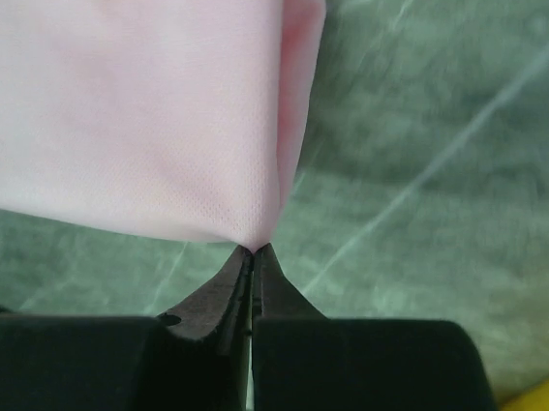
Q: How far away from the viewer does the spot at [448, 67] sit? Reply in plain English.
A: The spot at [448, 67] appears at a camera distance of 13.2 centimeters.
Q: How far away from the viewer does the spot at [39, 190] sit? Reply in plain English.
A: The spot at [39, 190] appears at a camera distance of 17.4 centimeters.
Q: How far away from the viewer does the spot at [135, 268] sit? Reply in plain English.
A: The spot at [135, 268] appears at a camera distance of 27.8 centimeters.
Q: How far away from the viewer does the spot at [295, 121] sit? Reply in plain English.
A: The spot at [295, 121] appears at a camera distance of 14.4 centimeters.
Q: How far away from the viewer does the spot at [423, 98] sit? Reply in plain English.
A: The spot at [423, 98] appears at a camera distance of 14.1 centimeters.
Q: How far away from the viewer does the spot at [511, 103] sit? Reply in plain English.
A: The spot at [511, 103] appears at a camera distance of 13.2 centimeters.
